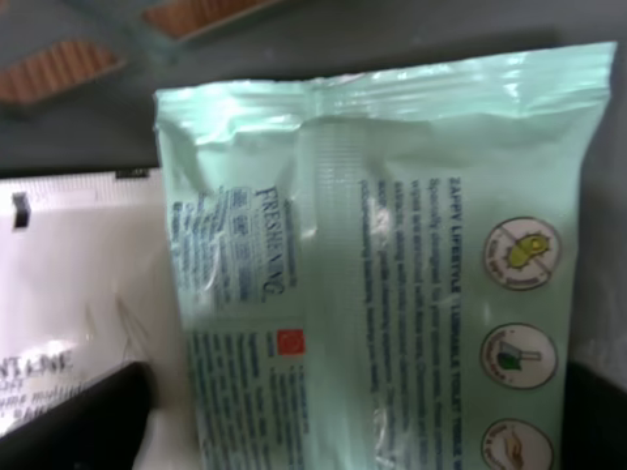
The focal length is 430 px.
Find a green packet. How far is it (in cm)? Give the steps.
Location: (372, 189)
Endpoints: (178, 297), (577, 256)
Span in the image = sqrt((577 - 178)^2 + (297 - 256)^2) = 401 px
Real span: about 7.5 cm
Distance = focal length * real span / span in the image = 430 * 7.5 / 401 = 8.0 cm
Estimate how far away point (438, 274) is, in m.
0.075
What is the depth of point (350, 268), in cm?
7.9
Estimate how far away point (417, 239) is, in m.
0.075
